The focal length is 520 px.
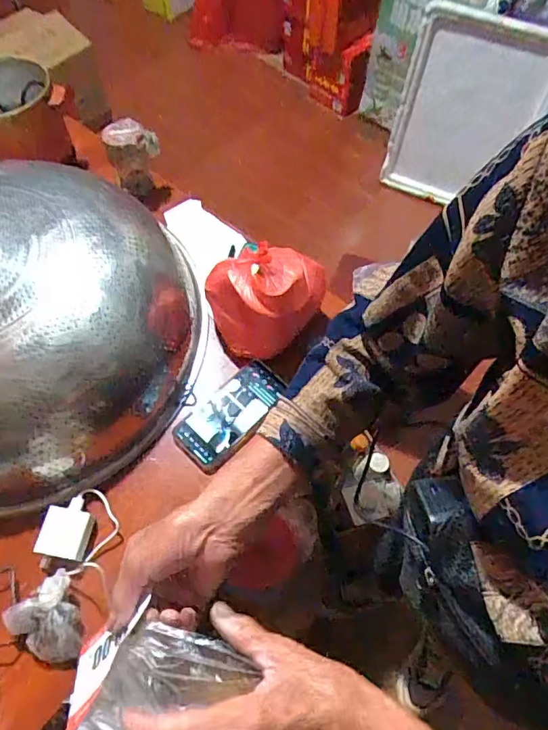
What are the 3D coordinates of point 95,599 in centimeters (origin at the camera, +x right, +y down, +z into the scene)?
(-21.3, 28.1, 62.2)

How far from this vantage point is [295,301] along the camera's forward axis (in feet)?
2.310

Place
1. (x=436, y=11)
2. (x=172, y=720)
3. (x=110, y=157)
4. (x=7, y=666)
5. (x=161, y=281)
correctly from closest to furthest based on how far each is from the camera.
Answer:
(x=172, y=720) < (x=7, y=666) < (x=161, y=281) < (x=110, y=157) < (x=436, y=11)

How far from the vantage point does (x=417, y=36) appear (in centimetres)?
174.3

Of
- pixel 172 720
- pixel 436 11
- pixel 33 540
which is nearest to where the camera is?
pixel 172 720

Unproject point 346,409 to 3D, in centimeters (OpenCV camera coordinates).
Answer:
(5.7, 3.6, 41.3)

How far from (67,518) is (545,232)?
61.2 centimetres

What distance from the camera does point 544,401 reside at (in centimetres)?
24.4

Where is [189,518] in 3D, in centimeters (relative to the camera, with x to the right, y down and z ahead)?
(-6.1, 11.1, 37.5)

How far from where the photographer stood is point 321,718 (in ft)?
0.973

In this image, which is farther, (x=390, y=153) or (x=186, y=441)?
(x=390, y=153)

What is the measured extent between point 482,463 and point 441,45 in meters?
1.769

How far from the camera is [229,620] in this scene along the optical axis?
35.0 cm

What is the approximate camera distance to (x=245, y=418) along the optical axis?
731 millimetres

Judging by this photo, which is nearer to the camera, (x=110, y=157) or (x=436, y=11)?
(x=110, y=157)

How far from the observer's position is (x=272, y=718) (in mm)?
288

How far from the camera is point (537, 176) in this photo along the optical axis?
23.6 centimetres

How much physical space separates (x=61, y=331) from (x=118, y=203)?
242 mm

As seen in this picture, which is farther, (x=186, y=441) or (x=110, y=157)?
(x=110, y=157)

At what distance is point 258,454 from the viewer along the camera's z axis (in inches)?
15.69

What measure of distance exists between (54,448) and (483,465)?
52.1 cm

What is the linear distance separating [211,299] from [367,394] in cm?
38.9

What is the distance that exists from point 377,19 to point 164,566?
2.188 m
